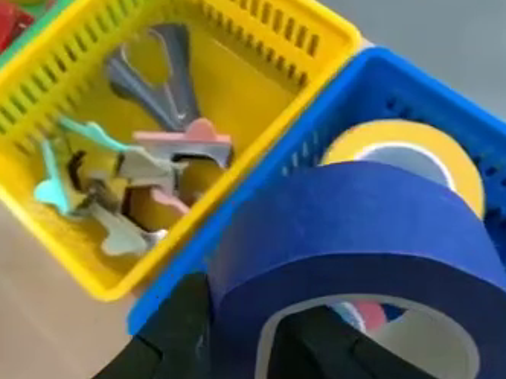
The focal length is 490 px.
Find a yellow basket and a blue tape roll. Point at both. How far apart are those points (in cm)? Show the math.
Yellow basket: pixel (272, 44), depth ≈ 24.4 cm
Blue tape roll: pixel (354, 232), depth ≈ 7.2 cm
Offset across the image ≈ 8.6 cm
Depth offset = 24.4 - 7.2 = 17.2 cm
Straight-line distance = sqrt(offset across the image^2 + depth offset^2) = sqrt(8.6^2 + 17.2^2) = 19.2 cm
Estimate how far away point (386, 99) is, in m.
0.21
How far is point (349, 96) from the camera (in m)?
0.21
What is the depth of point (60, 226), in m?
0.21
